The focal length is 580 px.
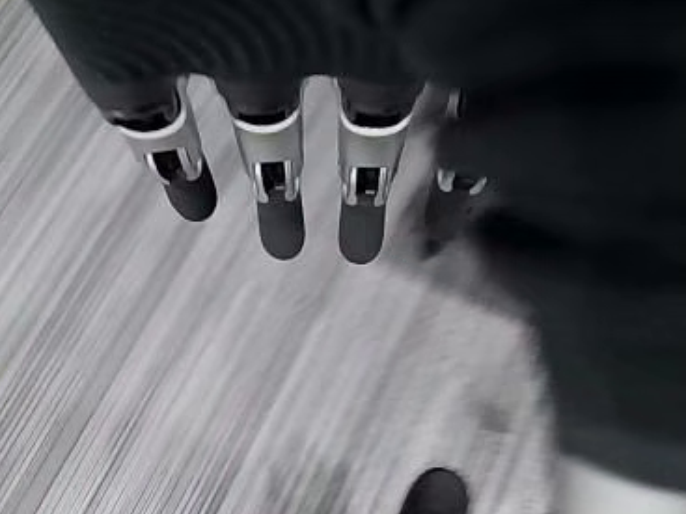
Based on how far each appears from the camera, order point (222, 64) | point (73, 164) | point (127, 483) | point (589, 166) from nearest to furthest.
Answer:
point (589, 166) → point (222, 64) → point (127, 483) → point (73, 164)

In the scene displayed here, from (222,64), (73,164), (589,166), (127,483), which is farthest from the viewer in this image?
(73,164)

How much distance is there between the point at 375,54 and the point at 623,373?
58 mm

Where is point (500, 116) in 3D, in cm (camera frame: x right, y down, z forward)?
(1.8, -1.5, 6.9)

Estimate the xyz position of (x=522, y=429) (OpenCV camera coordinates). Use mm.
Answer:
(202, 193, 634)

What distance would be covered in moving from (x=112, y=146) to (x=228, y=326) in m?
0.296

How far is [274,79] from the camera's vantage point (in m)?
0.091

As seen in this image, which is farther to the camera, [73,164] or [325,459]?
[73,164]

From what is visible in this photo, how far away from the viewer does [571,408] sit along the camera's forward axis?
96mm

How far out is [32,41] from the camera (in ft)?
2.791

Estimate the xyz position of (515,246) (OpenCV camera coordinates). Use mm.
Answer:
(24, -1, 84)

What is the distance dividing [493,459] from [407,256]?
10.20 inches

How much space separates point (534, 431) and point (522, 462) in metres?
0.038

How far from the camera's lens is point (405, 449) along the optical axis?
24.75 inches

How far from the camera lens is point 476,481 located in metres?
0.614

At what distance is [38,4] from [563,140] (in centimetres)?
7.0

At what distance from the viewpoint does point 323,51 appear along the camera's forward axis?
0.275 ft

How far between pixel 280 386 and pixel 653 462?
0.593 meters

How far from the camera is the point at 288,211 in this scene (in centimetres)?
20.7

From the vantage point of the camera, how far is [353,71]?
0.286ft

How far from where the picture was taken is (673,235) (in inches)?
2.69

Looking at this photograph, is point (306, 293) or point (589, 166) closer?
point (589, 166)
